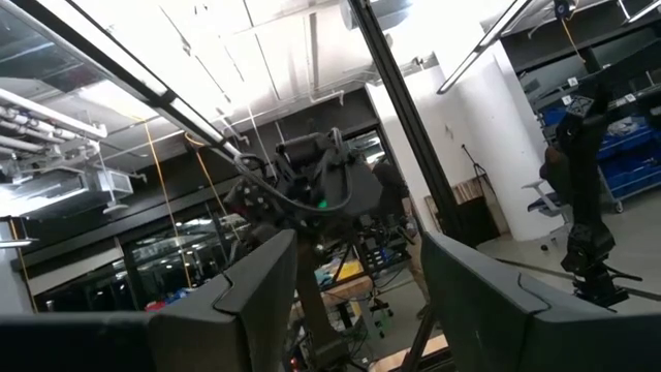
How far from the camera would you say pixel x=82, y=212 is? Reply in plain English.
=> Depth: 4.96m.
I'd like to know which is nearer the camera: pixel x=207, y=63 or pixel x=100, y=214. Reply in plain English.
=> Pixel x=207, y=63, I think.
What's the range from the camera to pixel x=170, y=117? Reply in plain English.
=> Approximately 2.56m.
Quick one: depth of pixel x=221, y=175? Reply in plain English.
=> Looks like 5.18m.
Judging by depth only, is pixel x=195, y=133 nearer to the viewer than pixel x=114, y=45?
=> no
